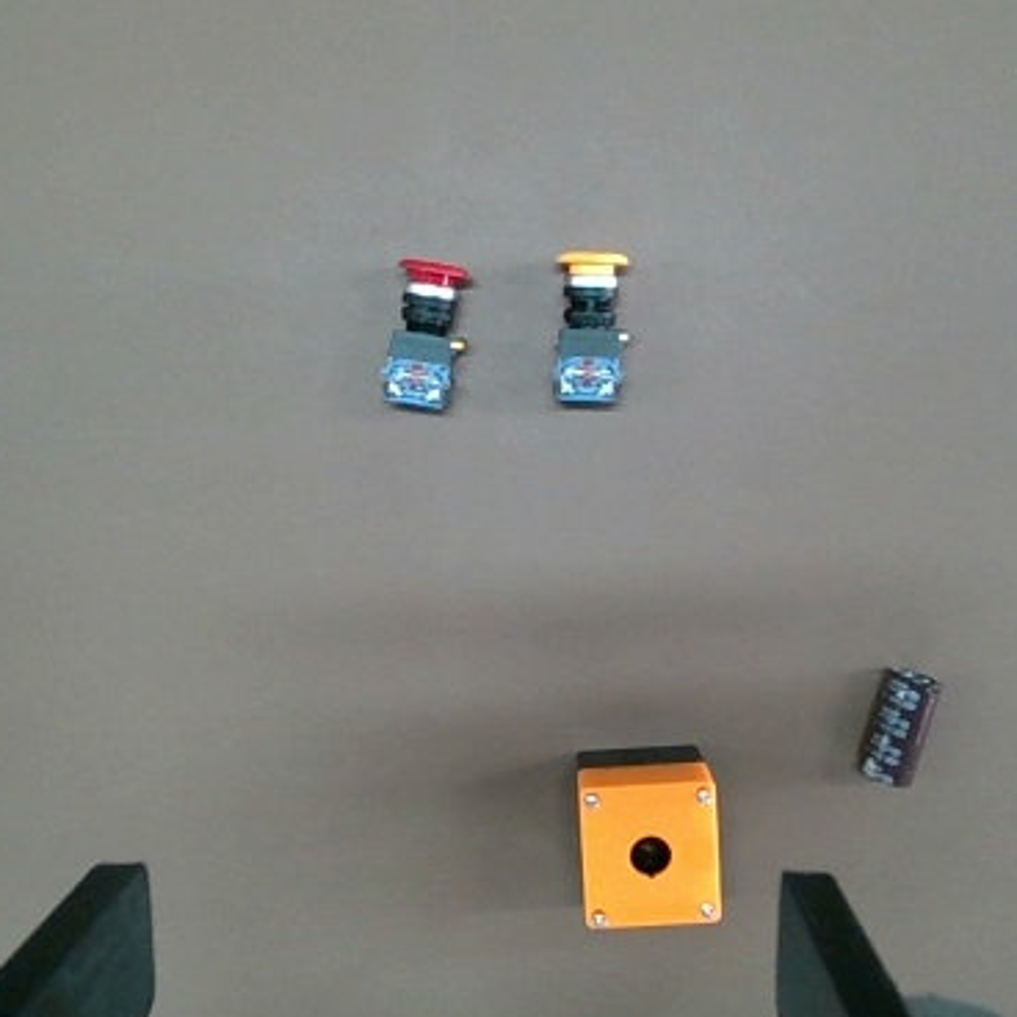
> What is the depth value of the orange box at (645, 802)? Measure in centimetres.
Approximately 56.4 centimetres
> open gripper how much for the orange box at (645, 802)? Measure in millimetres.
Approximately 72 millimetres
